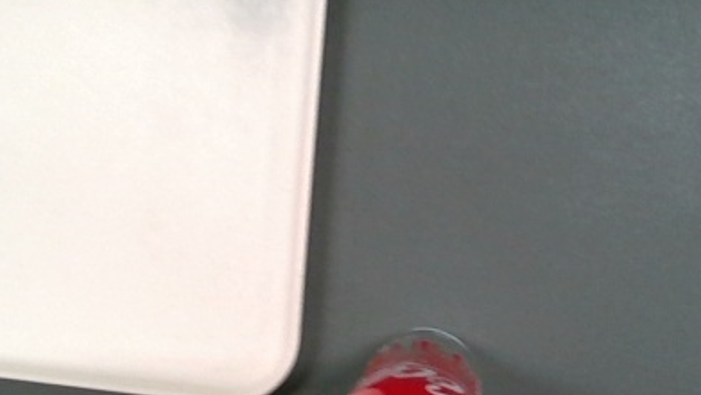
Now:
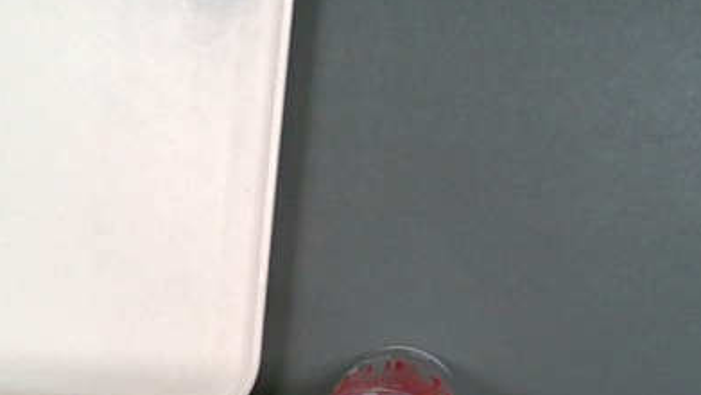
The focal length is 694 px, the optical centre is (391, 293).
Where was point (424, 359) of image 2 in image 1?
[444, 337]
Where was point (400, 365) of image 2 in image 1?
[425, 343]
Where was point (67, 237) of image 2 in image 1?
[125, 234]
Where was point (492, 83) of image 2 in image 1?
[501, 91]
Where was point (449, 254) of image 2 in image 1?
[464, 244]
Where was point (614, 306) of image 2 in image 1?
[611, 288]
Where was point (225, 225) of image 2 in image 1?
[265, 221]
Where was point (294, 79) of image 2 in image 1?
[325, 91]
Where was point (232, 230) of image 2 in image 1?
[271, 226]
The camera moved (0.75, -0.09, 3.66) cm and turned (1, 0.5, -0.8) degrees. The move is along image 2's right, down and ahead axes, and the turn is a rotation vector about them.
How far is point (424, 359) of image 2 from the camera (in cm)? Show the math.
In image 1: (444, 337)
Lens distortion: small
Without the rotation = (444, 337) rotated by (-1, -0.5, 0.8) degrees = (437, 350)
Shift in x = 437 - 424 = 13 px
Pixels from centre = 437 - 391 = 46 px
Depth = (focal length × move right - pixels from centre × move ahead) / shift = (694 × 0.75 - 46 × 3.66) / 13 = (520.5 - 168.36) / 13 = 352.14 / 13 = 27.1 cm
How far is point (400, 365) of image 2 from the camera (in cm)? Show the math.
In image 1: (425, 343)
Lens distortion: small
Without the rotation = (425, 343) rotated by (-1, -0.5, 0.8) degrees = (418, 356)
Shift in x = 418 - 400 = 18 px
Pixels from centre = 418 - 391 = 27 px
Depth = (focal length × move right - pixels from centre × move ahead) / shift = (694 × 0.75 - 27 × 3.66) / 18 = (520.5 - 98.82) / 18 = 421.68 / 18 = 23.4 cm
